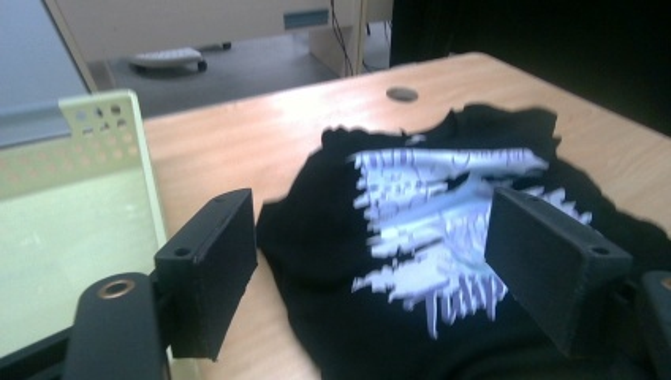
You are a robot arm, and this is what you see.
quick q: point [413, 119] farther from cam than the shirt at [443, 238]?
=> yep
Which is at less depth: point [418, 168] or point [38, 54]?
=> That would be point [418, 168].
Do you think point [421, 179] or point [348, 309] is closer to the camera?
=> Point [348, 309], I think.
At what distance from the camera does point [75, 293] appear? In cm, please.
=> Point [75, 293] sits about 26.2 centimetres away.
